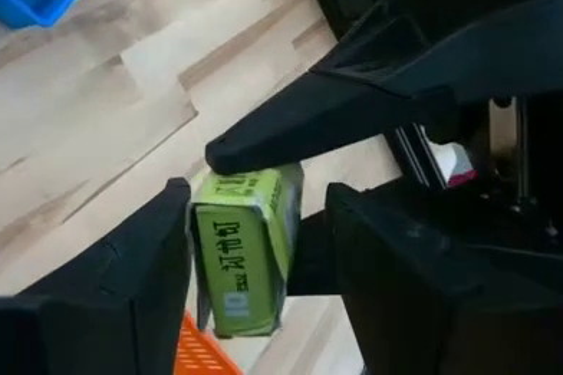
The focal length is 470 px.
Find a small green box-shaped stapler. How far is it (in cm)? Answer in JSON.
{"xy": [244, 249], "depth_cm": 8.2}
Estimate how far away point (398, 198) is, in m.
0.133
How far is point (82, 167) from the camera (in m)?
0.362
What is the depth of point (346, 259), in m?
0.092
